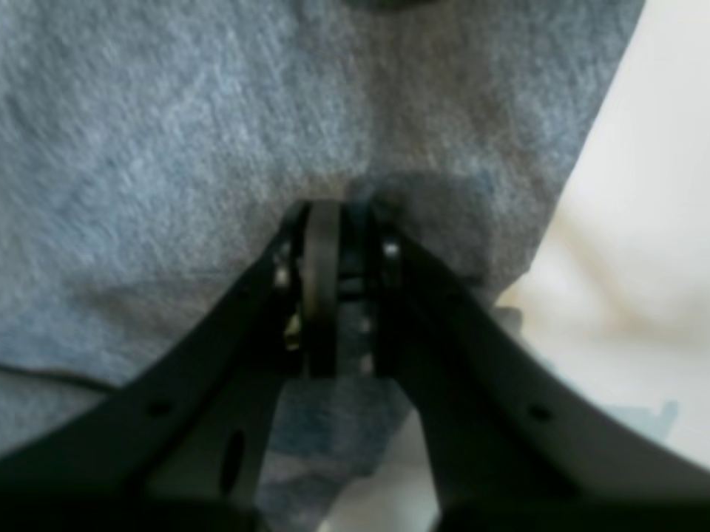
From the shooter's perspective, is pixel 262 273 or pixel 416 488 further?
pixel 416 488

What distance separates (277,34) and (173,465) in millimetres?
97

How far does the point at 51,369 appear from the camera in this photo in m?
0.131

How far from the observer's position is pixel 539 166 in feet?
0.356

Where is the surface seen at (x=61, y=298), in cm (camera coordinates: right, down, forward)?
(-9.1, 1.0, 12.3)

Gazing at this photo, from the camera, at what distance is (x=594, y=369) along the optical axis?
0.131 m

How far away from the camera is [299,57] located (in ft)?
0.331

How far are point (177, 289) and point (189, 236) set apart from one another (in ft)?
0.056

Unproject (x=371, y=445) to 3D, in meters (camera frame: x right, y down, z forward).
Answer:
(0.005, 0.058, 0.132)

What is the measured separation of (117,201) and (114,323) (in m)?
0.038

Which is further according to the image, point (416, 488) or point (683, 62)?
point (416, 488)

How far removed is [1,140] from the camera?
109 millimetres

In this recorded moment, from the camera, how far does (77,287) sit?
4.77 inches

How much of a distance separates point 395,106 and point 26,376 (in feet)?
0.480

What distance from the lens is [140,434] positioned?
0.172 ft

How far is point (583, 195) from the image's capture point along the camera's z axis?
0.368 feet

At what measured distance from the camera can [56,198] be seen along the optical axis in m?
0.114

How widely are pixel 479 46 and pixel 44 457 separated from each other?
0.115m

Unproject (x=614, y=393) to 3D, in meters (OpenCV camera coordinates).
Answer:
(0.085, 0.042, 0.134)

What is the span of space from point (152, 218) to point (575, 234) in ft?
0.393
